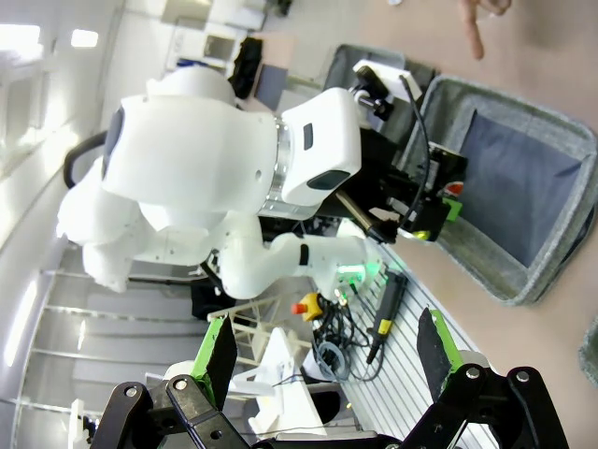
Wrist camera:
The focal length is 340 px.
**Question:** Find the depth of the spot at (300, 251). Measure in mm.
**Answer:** Depth: 860 mm.

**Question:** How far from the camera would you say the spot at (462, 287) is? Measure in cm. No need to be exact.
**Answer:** Somewhere near 47 cm.

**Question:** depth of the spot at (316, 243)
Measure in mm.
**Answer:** I'd say 892 mm.

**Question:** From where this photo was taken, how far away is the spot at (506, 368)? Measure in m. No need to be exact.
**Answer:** It's 0.38 m away.

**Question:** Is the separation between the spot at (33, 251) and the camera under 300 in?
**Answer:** Yep.

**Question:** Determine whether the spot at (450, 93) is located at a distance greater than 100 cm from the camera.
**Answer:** Nope.

